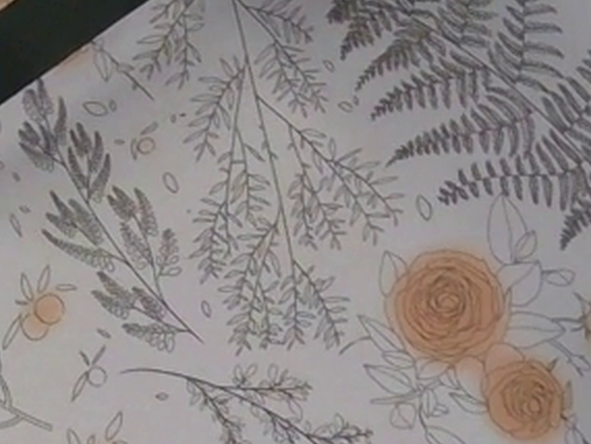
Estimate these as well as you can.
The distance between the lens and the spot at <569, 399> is 31 cm.
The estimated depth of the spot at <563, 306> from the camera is 31 cm.
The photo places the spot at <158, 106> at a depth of 33 cm.
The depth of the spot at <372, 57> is 34 cm.
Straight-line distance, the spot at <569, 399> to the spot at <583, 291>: 4 cm.
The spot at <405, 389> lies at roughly 30 cm from the camera.
